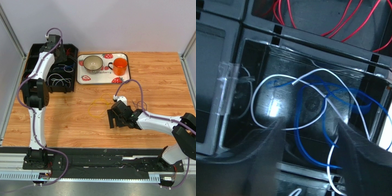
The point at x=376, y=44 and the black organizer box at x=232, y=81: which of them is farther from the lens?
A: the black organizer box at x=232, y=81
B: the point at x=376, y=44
B
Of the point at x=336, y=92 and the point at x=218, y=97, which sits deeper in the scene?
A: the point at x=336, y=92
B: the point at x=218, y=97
A
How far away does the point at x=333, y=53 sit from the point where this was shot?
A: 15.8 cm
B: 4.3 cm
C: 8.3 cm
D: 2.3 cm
A
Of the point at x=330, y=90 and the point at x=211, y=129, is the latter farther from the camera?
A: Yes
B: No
B
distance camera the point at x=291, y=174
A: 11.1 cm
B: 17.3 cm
B
